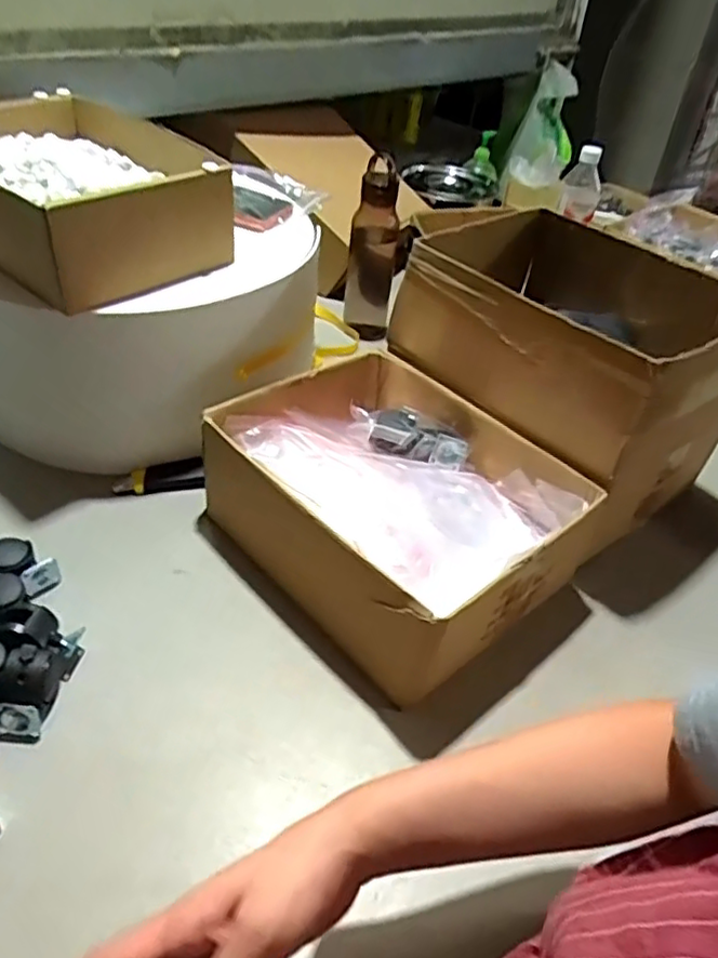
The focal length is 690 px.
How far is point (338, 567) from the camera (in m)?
0.63
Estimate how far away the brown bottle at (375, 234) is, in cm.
100.8
